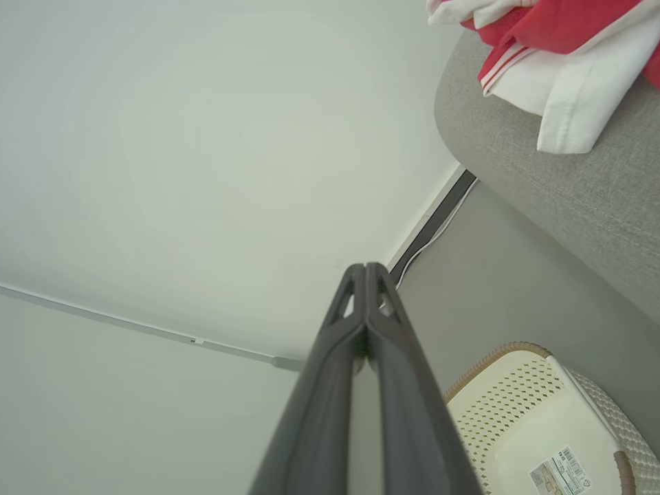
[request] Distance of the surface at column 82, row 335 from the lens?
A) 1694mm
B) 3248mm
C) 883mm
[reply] C) 883mm
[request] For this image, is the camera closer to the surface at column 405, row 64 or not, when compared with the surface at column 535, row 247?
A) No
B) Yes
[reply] A) No
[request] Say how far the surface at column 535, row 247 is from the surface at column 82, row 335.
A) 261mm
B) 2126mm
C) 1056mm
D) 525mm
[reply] C) 1056mm
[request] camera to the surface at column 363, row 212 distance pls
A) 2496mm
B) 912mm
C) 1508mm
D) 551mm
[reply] B) 912mm
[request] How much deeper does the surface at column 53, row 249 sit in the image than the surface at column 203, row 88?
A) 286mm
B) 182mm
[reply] B) 182mm
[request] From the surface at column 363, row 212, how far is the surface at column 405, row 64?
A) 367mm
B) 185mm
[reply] A) 367mm
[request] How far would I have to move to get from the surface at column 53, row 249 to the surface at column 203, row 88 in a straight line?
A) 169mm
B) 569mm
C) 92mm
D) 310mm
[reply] B) 569mm
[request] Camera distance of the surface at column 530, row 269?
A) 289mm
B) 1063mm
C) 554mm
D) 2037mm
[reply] C) 554mm
